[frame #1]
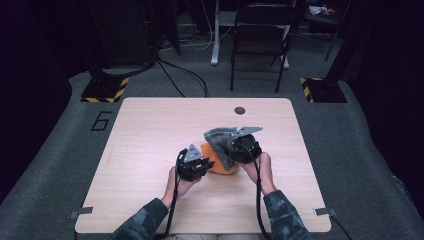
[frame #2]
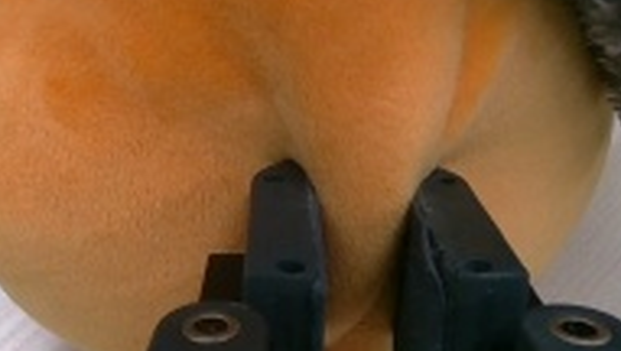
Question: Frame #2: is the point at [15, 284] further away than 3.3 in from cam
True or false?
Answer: true

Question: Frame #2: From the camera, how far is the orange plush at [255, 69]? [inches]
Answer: 4.0 in

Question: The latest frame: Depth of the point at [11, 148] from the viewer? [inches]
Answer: 4.7 in

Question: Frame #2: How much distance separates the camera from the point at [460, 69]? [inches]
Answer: 3.7 in

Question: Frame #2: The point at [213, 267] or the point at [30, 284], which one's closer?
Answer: the point at [213, 267]

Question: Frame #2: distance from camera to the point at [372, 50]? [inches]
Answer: 4.1 in

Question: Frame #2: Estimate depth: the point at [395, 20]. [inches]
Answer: 4.1 in

